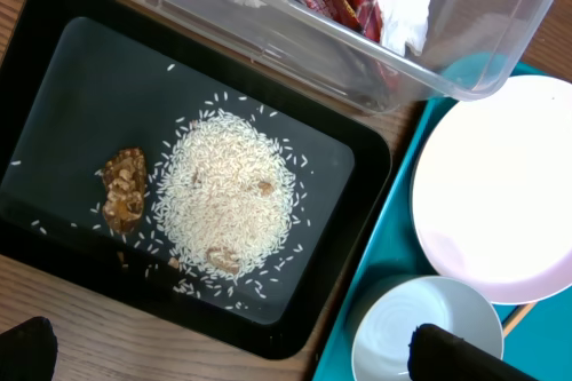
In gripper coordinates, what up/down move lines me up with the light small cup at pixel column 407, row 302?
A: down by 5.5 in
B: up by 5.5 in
A
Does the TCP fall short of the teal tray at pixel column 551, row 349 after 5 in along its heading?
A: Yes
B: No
A
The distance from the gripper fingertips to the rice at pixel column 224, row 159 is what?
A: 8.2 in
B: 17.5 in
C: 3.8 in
A
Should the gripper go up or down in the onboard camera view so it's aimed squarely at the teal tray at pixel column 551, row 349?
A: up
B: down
B
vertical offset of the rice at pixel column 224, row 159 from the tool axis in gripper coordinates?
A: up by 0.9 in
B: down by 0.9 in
B
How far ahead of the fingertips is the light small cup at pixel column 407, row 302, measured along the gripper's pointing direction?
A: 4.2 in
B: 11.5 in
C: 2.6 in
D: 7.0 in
D
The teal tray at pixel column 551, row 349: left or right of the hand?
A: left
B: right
B
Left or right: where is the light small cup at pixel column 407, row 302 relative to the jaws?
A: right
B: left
A
